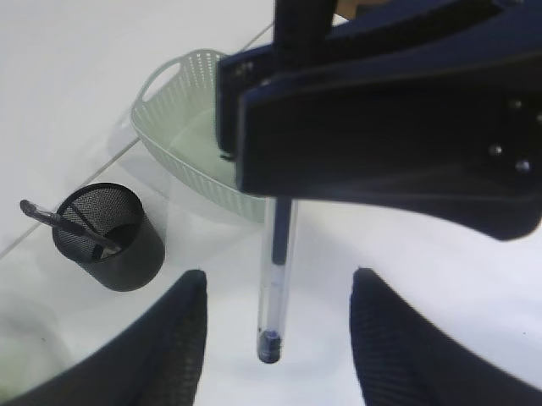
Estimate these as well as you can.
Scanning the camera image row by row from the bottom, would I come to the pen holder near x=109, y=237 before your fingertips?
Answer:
No.
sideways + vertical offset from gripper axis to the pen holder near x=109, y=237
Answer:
19.1cm left, then 15.2cm down.
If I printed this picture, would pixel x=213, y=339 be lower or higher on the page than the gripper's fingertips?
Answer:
Lower.
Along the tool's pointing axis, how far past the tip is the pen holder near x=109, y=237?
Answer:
32.8cm.
